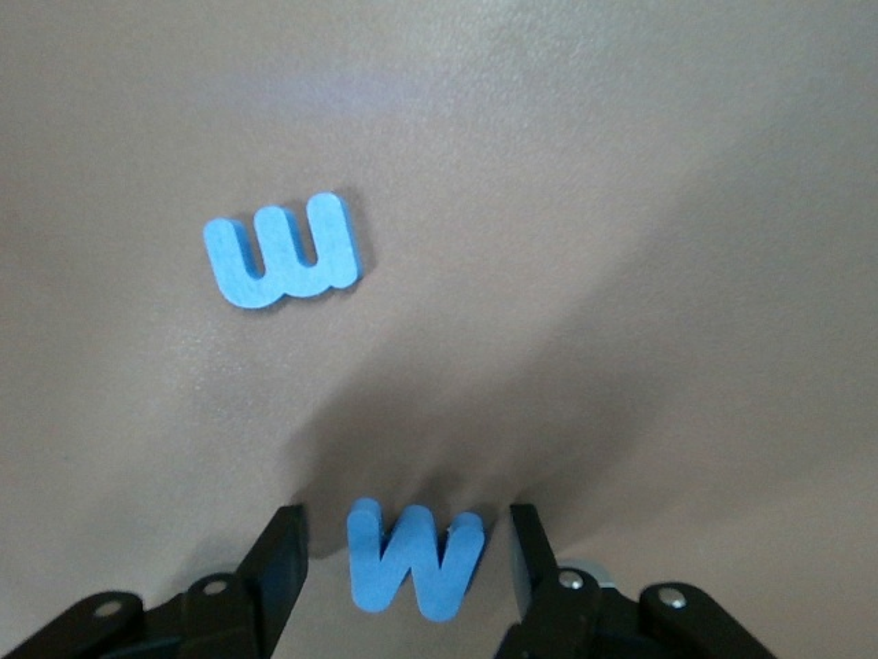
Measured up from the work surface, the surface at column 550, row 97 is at 0.0 centimeters.
